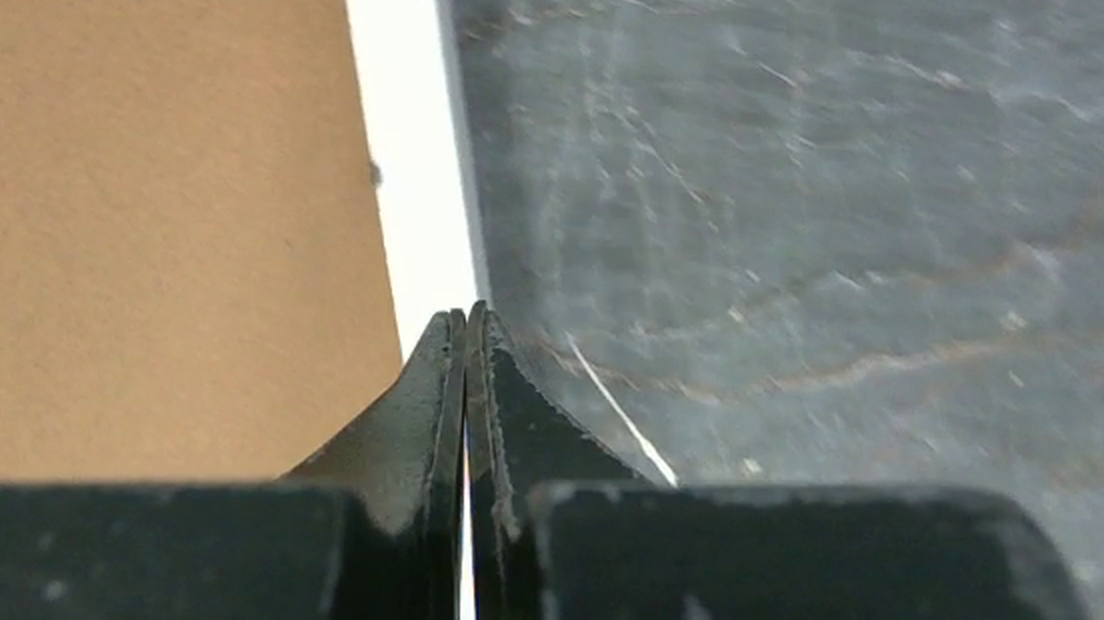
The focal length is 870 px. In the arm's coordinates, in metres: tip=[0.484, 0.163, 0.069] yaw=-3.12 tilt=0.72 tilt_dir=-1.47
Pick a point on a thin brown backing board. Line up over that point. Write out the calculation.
Thin brown backing board: pixel (11, 253)
Where the gripper would land: (483, 269)
Gap right in the image ≈ -0.108 m
Gap up in the image ≈ 0.004 m
Image right, in the arm's axes = (cos(yaw), sin(yaw)) = (cos(-3.12), sin(-3.12)) = (-1.000, -0.022)
Image up, in the arm's axes = (-sin(yaw), cos(yaw)) = (0.022, -1.000)
Move = gap right · image right + gap up · image up = -0.108 · (-1.000, -0.022) + 0.004 · (0.022, -1.000) = (0.108, -0.002) m
Goal = tip + move = (0.484, 0.163) + (0.108, -0.002) = (0.592, 0.161) m
Distance to move = √(0.108² + (-0.002)²) = 0.108 m
Lined up before the move (within 0.02 m)? 0.108 ≥ 0.02, so no
